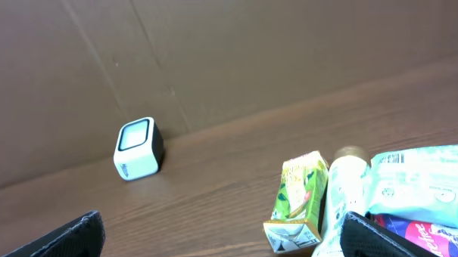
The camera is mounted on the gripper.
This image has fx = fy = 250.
Give me the side offset to the white barcode scanner near <140, 148>, measured from the fingertips.
Options: left by 17 cm | right by 17 cm

left by 17 cm

How far forward must the end effector still travel before its fingertips draw even with the white barcode scanner near <140, 148>?
Options: 26 cm | 38 cm | 12 cm | 17 cm

38 cm

